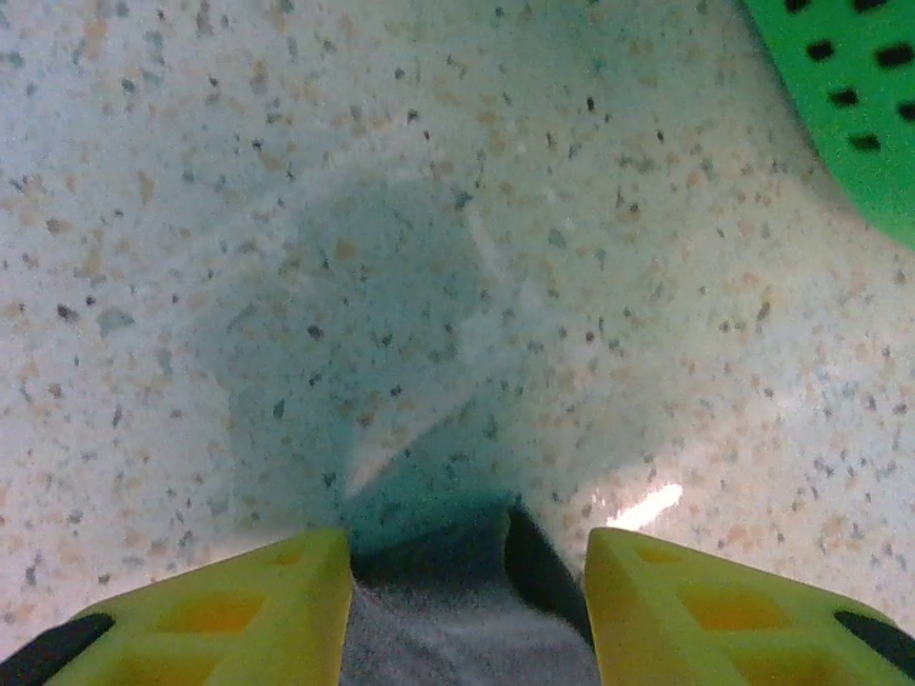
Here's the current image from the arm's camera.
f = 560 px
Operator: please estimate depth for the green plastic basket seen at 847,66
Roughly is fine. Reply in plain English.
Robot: The range from the camera to the green plastic basket seen at 847,66 is 7 centimetres.
